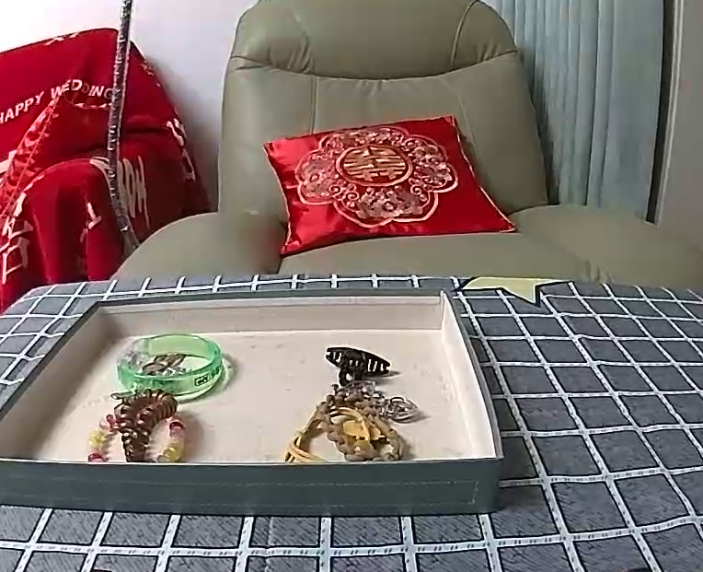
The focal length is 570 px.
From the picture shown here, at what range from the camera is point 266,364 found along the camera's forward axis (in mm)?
403

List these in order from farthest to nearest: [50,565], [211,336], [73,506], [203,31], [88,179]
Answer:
[203,31] > [88,179] > [211,336] > [73,506] > [50,565]

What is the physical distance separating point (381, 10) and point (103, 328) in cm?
118.4

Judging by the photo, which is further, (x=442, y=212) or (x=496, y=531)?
(x=442, y=212)

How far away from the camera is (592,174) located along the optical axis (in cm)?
126.5

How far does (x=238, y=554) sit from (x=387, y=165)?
36.58 inches

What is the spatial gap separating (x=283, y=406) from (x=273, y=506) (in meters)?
0.096

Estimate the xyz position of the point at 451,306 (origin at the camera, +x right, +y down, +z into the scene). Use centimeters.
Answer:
(7.4, 1.4, 41.9)

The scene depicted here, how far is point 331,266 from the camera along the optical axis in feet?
2.880

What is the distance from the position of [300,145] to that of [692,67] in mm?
908

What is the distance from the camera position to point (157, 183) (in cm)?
140.6

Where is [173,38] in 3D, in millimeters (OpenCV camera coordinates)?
(-572, -840, 1680)

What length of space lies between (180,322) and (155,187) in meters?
1.044

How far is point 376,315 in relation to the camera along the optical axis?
0.450 meters

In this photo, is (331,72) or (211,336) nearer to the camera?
(211,336)

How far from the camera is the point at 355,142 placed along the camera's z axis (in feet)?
3.774

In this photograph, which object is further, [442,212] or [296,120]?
[296,120]

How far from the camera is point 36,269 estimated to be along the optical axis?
94.3cm

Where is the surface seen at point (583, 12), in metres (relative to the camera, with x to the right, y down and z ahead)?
(0.538, -0.693, 1.181)

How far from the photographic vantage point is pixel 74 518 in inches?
10.28

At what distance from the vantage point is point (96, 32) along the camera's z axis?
4.897ft

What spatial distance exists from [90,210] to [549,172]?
3.653 feet

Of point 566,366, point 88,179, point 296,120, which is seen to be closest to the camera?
point 566,366
